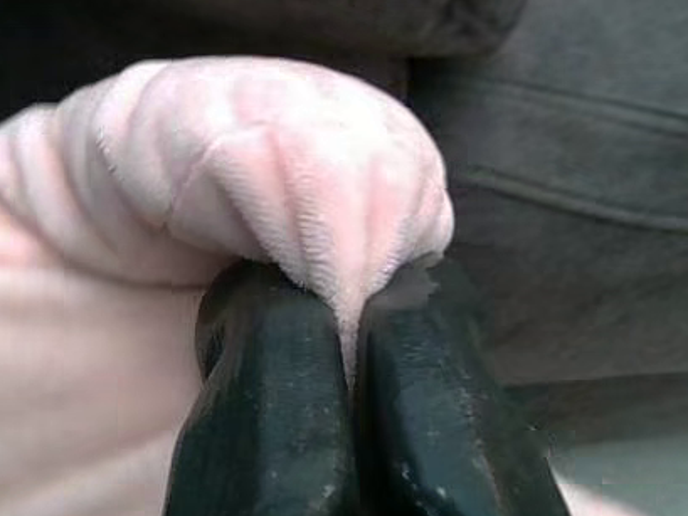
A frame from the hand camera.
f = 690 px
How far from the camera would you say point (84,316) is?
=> Point (84,316) sits 10.8 centimetres from the camera.
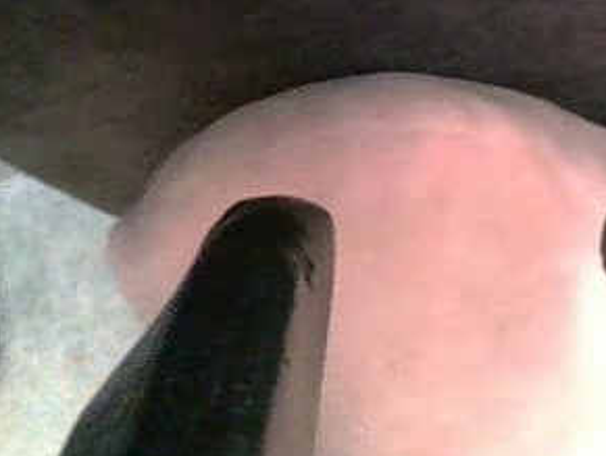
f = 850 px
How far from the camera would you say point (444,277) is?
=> Point (444,277) sits 17.7 centimetres from the camera.
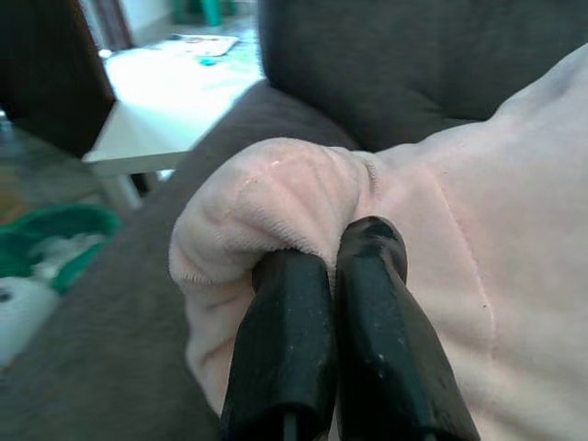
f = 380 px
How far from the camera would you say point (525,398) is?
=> Point (525,398) sits 9.0 centimetres from the camera.
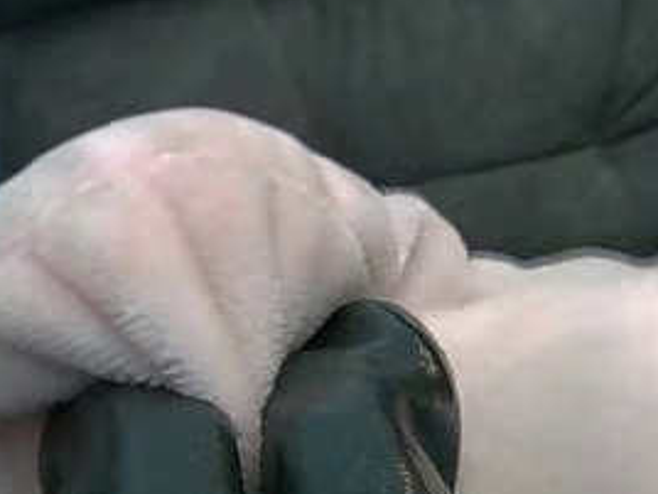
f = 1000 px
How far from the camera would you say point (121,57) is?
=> Point (121,57) sits 83.2 centimetres from the camera.
